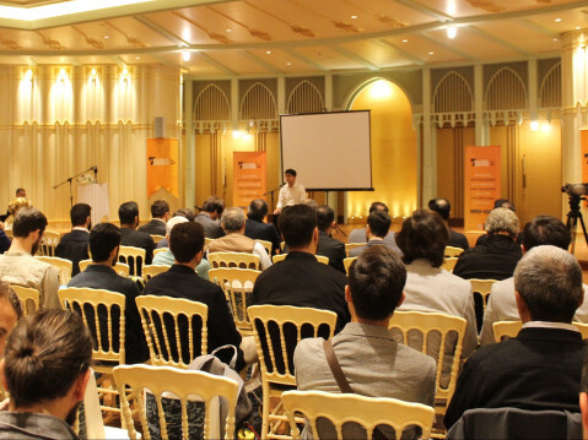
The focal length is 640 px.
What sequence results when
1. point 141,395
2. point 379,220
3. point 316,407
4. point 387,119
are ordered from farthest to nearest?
point 387,119 → point 379,220 → point 141,395 → point 316,407

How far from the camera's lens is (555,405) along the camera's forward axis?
1.90m

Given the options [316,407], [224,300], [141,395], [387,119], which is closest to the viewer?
[316,407]

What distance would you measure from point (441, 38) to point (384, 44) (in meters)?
1.10

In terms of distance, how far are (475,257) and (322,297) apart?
129 cm

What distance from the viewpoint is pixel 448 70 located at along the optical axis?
14.4 meters

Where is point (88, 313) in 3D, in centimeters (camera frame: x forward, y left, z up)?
(356, 113, -51)

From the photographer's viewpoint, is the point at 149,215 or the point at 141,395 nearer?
the point at 141,395

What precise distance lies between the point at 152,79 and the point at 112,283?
11514mm

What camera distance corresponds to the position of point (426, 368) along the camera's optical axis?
2.09 m

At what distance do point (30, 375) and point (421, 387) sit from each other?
4.01ft

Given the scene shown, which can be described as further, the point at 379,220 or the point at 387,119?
the point at 387,119

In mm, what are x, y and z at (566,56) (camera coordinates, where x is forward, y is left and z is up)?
(11098, -4690, 2810)

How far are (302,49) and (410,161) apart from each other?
440 cm

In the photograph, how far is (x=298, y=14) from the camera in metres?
10.7

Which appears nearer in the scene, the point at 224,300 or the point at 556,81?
the point at 224,300

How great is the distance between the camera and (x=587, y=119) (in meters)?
10.9

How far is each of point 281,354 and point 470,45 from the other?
10714 mm

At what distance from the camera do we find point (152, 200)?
1423 centimetres

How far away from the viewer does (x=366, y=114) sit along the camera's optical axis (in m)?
13.0

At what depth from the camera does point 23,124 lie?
14533mm

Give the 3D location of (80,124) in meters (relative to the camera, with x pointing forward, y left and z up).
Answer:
(14.57, 4.83, 2.16)

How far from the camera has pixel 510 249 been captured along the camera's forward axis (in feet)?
13.7
